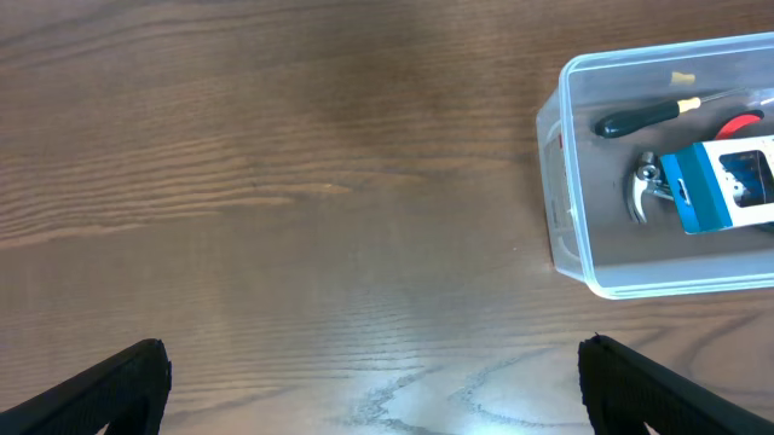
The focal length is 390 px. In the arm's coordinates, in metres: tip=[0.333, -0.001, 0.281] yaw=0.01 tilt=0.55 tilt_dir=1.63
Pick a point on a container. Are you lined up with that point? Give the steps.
Container: at (635, 260)
Where the gripper would land: (397, 281)
Gap right in the image ~ 0.233 m
Gap up in the image ~ 0.024 m
Image right, in the arm's axes = (cos(yaw), sin(yaw)) = (cos(0.01), sin(0.01)) = (1.000, 0.010)
Image up, in the arm's axes = (-sin(yaw), cos(yaw)) = (-0.010, 1.000)
Move = gap right * image right + gap up * image up = 0.233 * (1.000, 0.010) + 0.024 * (-0.010, 1.000) = (0.233, 0.026) m
Goal = tip + move = (0.333, -0.001) + (0.233, 0.026) = (0.566, 0.025) m
Distance to move = sqrt(0.233**2 + 0.026**2) = 0.234 m
Lined up (within 0.02 m)? 0.234 >= 0.02, so no
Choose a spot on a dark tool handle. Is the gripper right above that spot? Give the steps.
Dark tool handle: at (619, 125)
Where the gripper would land: (397, 281)
Gap right in the image ~ 0.211 m
Gap up in the image ~ 0.151 m
Image right, in the arm's axes = (cos(yaw), sin(yaw)) = (cos(0.01), sin(0.01)) = (1.000, 0.010)
Image up, in the arm's axes = (-sin(yaw), cos(yaw)) = (-0.010, 1.000)
Move = gap right * image right + gap up * image up = 0.211 * (1.000, 0.010) + 0.151 * (-0.010, 1.000) = (0.209, 0.153) m
Goal = tip + move = (0.333, -0.001) + (0.209, 0.153) = (0.542, 0.152) m
Distance to move = sqrt(0.209**2 + 0.153**2) = 0.259 m
Lined up (within 0.02 m)? 0.259 >= 0.02, so no
